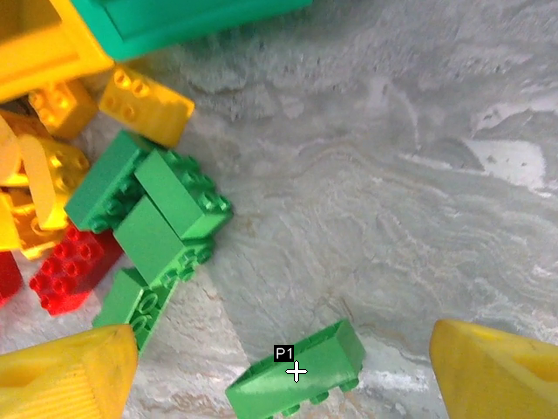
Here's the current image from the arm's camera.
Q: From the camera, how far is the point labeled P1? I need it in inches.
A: 6.0
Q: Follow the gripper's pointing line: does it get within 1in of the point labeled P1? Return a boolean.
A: False
